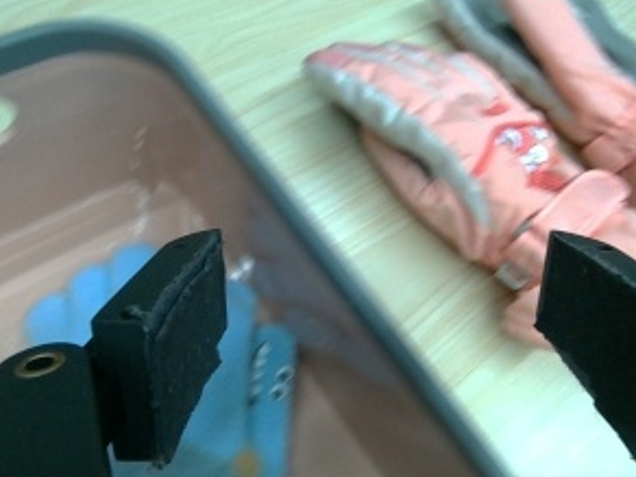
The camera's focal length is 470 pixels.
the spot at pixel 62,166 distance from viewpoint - 20.1 cm
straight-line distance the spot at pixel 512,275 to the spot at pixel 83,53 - 19.0 cm
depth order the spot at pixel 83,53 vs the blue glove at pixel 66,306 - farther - the blue glove at pixel 66,306
